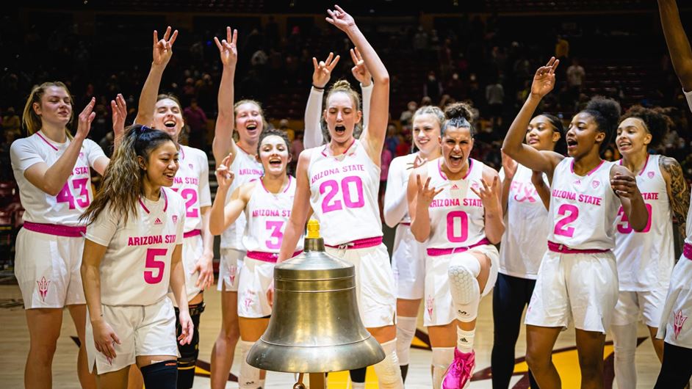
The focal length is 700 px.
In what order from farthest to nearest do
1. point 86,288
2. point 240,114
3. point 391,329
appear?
point 240,114, point 391,329, point 86,288

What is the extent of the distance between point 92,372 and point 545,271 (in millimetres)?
2496

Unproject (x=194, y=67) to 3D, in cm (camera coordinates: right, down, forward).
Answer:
(-375, -315, 1736)

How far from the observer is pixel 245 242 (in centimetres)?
459

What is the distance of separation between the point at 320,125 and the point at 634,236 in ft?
7.28

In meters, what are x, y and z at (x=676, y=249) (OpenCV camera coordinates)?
(3.85, 0.65, 8.18)

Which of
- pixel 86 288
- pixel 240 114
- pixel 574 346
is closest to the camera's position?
pixel 86 288

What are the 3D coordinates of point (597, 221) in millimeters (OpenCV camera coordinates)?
(1388, 148, 3877)

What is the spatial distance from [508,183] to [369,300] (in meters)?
1.46

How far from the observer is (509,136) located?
396cm

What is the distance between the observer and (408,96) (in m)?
17.3

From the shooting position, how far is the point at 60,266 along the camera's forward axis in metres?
4.06

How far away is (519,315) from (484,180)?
0.95 metres

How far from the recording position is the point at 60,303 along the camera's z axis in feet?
13.3

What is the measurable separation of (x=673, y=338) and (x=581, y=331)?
67 centimetres

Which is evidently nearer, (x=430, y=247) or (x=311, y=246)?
(x=311, y=246)

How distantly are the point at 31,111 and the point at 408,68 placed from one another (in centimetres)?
1480

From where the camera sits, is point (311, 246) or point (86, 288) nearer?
point (311, 246)

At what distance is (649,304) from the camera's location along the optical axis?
4.34 meters

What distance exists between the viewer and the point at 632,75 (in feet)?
58.6

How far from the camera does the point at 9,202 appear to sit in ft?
34.4

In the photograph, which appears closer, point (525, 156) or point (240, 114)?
point (525, 156)

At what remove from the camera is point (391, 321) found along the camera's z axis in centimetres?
398
